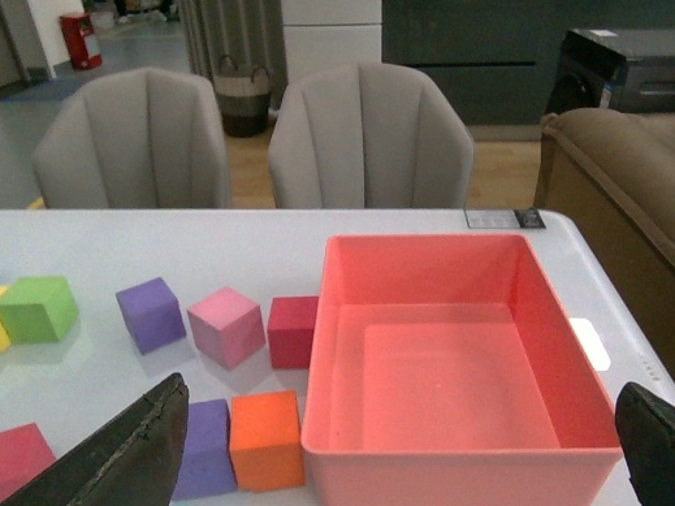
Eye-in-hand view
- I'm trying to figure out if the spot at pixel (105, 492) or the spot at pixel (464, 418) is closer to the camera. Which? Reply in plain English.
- Closer: the spot at pixel (105, 492)
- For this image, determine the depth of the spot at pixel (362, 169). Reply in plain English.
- It's roughly 121.5 cm from the lens.
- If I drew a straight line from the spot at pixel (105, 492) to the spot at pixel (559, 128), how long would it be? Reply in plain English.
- Just about 177.5 cm.
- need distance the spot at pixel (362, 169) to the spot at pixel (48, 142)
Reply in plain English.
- It's about 70.3 cm.
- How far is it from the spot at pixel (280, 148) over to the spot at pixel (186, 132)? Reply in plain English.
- Estimated: 22.9 cm.
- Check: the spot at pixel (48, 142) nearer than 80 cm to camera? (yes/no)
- no
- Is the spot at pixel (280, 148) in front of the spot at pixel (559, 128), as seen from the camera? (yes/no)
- yes
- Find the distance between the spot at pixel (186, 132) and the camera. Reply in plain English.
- The camera is 117.1 cm from the spot at pixel (186, 132).
